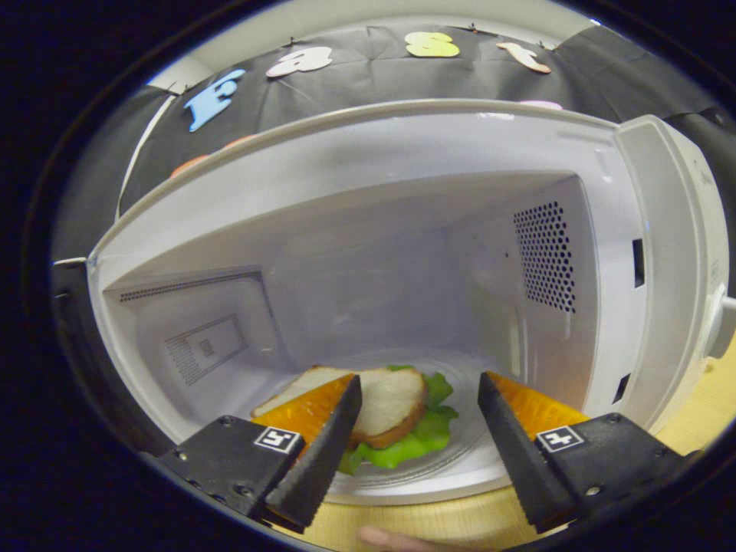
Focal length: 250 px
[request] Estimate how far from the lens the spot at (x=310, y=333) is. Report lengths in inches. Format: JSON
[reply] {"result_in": 14.0}
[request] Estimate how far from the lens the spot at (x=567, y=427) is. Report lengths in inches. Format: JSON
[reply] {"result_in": 1.9}
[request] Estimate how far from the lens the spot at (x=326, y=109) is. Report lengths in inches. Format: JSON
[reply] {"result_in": 18.2}
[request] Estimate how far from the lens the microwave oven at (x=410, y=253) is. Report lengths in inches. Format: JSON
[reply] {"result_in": 12.7}
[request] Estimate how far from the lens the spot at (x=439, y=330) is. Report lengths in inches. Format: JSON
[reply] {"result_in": 13.2}
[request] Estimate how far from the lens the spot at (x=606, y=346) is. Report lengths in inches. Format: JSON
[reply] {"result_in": 2.8}
